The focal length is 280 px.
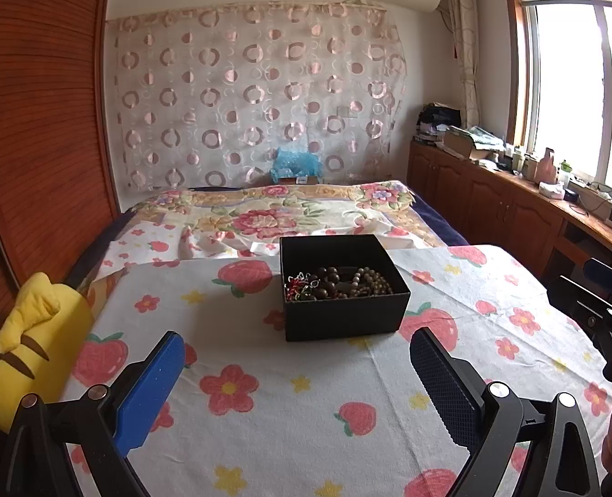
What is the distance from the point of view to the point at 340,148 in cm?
211.2

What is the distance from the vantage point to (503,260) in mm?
430

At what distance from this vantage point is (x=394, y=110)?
1.995 meters

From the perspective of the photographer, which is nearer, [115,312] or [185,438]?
[185,438]

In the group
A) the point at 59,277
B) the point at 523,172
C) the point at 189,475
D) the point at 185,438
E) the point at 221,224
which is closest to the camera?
the point at 189,475

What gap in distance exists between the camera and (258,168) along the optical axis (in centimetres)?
210.1

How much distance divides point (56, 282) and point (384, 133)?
7.443 feet

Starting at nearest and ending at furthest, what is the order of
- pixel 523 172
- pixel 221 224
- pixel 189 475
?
1. pixel 189 475
2. pixel 221 224
3. pixel 523 172

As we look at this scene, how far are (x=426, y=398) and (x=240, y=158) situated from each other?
2.082 m

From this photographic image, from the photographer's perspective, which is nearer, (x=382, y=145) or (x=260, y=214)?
(x=260, y=214)

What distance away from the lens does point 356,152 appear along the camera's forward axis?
2133 mm

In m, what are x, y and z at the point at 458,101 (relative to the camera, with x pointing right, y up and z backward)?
(1.277, 1.224, -1.864)

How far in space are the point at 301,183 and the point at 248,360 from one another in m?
1.786

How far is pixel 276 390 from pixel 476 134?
196.2 cm

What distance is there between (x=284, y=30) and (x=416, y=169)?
4.980ft

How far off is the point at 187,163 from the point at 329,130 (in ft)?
3.693

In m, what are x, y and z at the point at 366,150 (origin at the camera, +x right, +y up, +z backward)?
(0.479, 0.779, -2.107)

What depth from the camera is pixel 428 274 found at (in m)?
0.392

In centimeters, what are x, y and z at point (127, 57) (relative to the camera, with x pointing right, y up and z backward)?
(-131.8, 144.6, -142.3)

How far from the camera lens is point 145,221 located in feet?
3.424

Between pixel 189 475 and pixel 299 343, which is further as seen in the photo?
pixel 299 343

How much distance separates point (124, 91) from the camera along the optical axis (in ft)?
5.100

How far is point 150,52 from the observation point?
1.461 m
